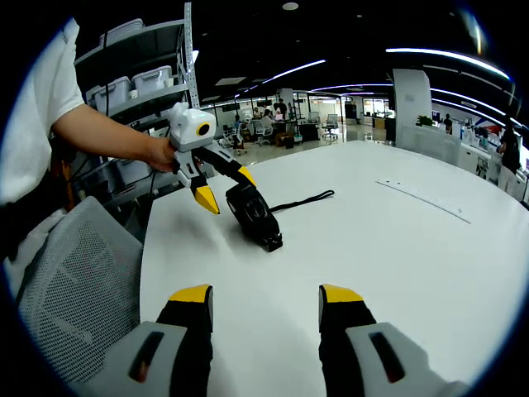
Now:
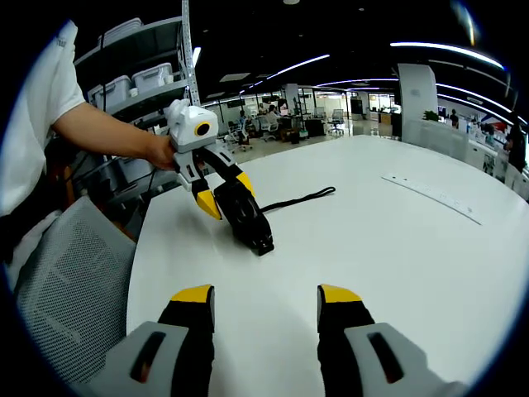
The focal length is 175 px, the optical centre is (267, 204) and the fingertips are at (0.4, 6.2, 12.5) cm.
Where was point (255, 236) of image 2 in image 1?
[265, 235]
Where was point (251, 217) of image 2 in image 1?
[263, 216]
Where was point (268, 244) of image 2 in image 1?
[277, 240]
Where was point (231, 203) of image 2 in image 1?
[243, 204]
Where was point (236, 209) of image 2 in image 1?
[250, 209]
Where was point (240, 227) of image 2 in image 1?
[251, 227]
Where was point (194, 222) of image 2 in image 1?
[199, 223]
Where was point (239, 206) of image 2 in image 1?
[252, 206]
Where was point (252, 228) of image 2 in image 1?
[262, 228]
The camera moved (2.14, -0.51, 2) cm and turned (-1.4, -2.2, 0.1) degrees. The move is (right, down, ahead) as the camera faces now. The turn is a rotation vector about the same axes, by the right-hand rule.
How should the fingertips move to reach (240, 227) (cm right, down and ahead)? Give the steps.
Same point in image 1: (251, 227)
Lens distortion: small
Corrected for the turn = (251, 227) rotated by (1.4, 2.2, -0.1) degrees = (258, 223)
Parallax in x = 258 - 240 = 18 px
Pixels from centre = 258 - 267 = -9 px
Depth = (focal length · move right - pixels from centre · move ahead) / parallax = (175 · 2.14 - (-9) · 2) / 18 = (374.5 - (-18)) / 18 = 392.5 / 18 = 21.8 cm
Right of the camera = (x - centre x) · depth / focal length = (240 - 267) · 21.8 / 175 = -3.4 cm
Down from the camera = (y - centre y) · depth / focal length = (227 - 204) · 21.8 / 175 = 2.9 cm
From the fingertips = (right, down, depth) - fingertips = (-3.4, 2.9, 21.8) - (0.4, 6.2, 12.5) = (-3.8, -3.3, 9.3) cm
Is that point where the fingertips would close? no
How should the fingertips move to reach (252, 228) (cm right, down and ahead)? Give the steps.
Same point in image 1: (262, 228)
Lens distortion: small
Corrected for the turn = (262, 228) rotated by (1.4, 2.2, -0.1) degrees = (269, 224)
Parallax in x = 269 - 252 = 17 px
Pixels from centre = 269 - 267 = 2 px
Depth = (focal length · move right - pixels from centre · move ahead) / parallax = (175 · 2.14 - 2 · 2) / 17 = (374.5 - 4) / 17 = 370.5 / 17 = 21.8 cm
Right of the camera = (x - centre x) · depth / focal length = (252 - 267) · 21.8 / 175 = -1.9 cm
Down from the camera = (y - centre y) · depth / focal length = (228 - 204) · 21.8 / 175 = 3.0 cm
From the fingertips = (right, down, depth) - fingertips = (-1.9, 3.0, 21.8) - (0.4, 6.2, 12.5) = (-2.3, -3.2, 9.3) cm
Is that point where the fingertips would close? no
